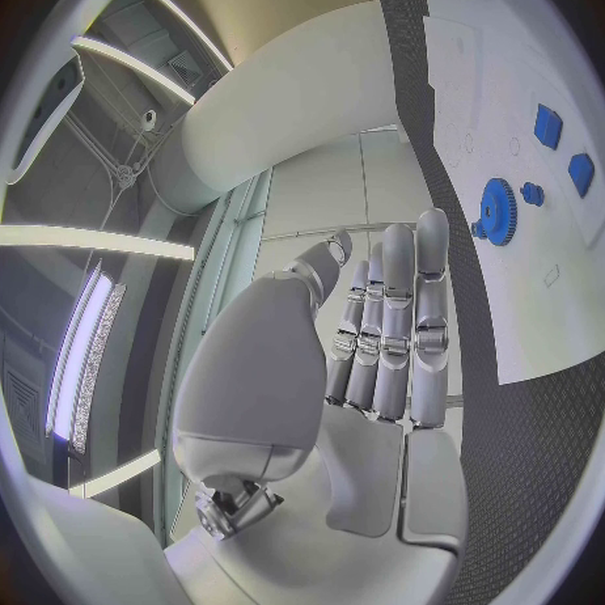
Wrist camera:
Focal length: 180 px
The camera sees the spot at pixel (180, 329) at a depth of 1.4 metres.
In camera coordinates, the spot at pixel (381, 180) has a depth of 1.1 metres.
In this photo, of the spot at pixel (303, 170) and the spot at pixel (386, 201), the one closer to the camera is the spot at pixel (386, 201).
